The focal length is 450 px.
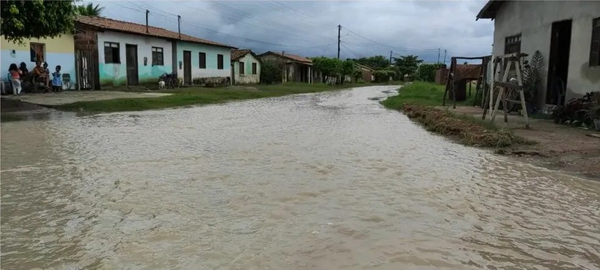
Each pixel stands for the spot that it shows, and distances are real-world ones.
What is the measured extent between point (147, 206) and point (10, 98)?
544 inches

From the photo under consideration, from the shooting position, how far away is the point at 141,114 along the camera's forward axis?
47.7ft

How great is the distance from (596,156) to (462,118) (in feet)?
15.2

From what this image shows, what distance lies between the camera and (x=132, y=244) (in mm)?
3869

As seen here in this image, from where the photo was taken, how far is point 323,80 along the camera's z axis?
5594cm

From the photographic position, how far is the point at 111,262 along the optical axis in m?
3.54

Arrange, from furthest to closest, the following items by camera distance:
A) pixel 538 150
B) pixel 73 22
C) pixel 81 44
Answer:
pixel 81 44
pixel 73 22
pixel 538 150

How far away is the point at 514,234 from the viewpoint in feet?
13.8

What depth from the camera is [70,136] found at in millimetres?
9562

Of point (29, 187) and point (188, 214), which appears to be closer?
point (188, 214)

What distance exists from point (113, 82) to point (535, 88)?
800 inches

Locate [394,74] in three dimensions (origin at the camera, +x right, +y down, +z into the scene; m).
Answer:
(15.94, -10.26, 76.44)

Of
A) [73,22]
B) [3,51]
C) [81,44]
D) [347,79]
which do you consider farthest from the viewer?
[347,79]

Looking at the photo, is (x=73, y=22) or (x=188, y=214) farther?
(x=73, y=22)

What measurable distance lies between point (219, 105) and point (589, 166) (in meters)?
14.8

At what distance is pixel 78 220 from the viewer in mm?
4430

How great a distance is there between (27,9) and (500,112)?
14.0 meters

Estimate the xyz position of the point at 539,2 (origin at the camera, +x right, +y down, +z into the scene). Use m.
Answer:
(7.35, -4.07, 13.88)

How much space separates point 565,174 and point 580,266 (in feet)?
11.2

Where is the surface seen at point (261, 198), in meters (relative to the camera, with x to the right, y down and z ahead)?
(-0.44, 0.74, 5.27)

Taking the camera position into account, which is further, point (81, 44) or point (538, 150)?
point (81, 44)

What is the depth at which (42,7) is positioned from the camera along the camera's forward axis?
1222 cm

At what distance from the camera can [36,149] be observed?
26.2ft
